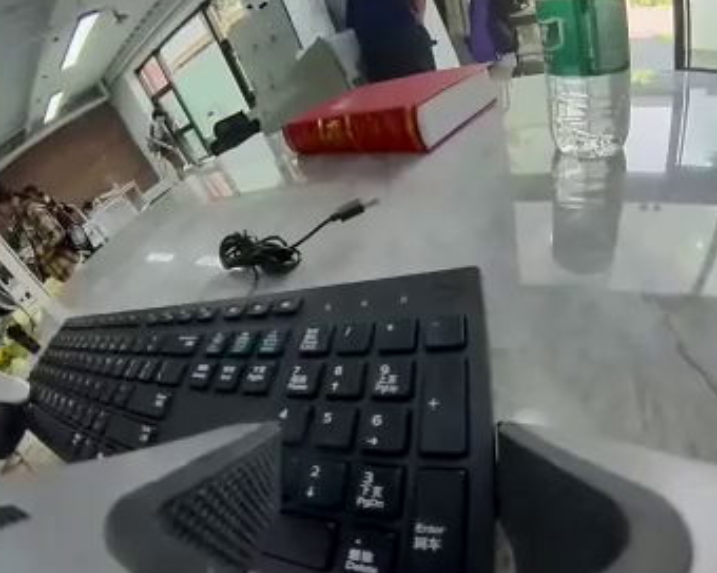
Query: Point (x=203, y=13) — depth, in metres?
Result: 3.012 m
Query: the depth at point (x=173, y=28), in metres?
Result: 3.207 m
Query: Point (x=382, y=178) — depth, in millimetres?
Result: 297 mm
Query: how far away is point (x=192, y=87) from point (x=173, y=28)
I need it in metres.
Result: 0.867 m
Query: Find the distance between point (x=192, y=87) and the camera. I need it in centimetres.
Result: 380.5 cm
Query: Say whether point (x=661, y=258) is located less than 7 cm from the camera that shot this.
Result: no
